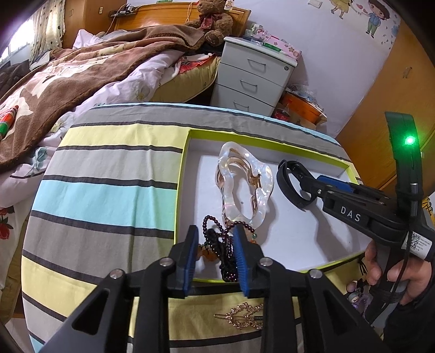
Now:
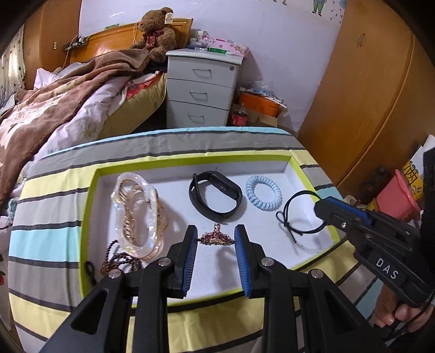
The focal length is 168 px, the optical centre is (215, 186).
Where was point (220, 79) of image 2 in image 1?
[273, 76]
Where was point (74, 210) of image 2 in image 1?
[146, 168]
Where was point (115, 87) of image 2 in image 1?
[170, 58]
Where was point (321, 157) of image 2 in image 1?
hidden
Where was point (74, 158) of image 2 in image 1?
[142, 114]
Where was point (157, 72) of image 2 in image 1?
[210, 54]
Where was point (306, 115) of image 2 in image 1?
[342, 129]
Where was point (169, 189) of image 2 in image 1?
hidden
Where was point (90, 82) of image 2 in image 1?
[144, 49]
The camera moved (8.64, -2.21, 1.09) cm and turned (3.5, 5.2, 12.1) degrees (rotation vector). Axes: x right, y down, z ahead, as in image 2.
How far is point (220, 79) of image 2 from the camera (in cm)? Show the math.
Match in image 1: (273, 76)
Lens distortion: too large to triangulate
Depth by eye ≈ 73.7 cm
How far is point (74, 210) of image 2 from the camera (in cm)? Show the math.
Match in image 1: (146, 168)
Lens distortion: too large to triangulate
Depth by eye ≈ 15.4 cm
